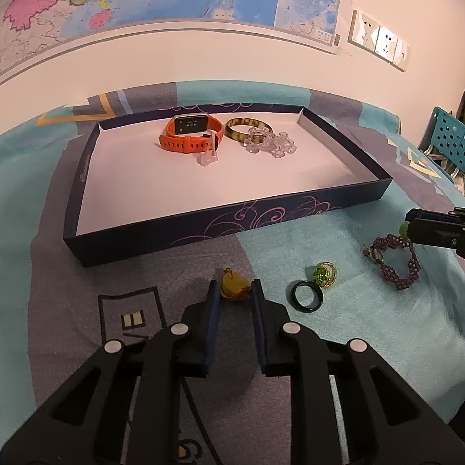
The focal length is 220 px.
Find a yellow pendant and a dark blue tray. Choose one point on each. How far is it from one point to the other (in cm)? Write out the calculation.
Yellow pendant: pixel (234, 290), depth: about 12.3 cm
Dark blue tray: pixel (146, 238), depth: about 12.7 cm
Gap across the image: about 6.1 cm
Depth gap = 12.7 - 12.3 = 0.4 cm
Straight-line distance = sqrt(gap across the image^2 + depth gap^2) = sqrt(6.1^2 + 0.4^2) = 6.1 cm
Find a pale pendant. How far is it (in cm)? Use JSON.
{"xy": [209, 159], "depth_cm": 20.8}
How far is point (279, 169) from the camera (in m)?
0.217
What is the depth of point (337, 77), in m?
0.347
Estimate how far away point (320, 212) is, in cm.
18.3
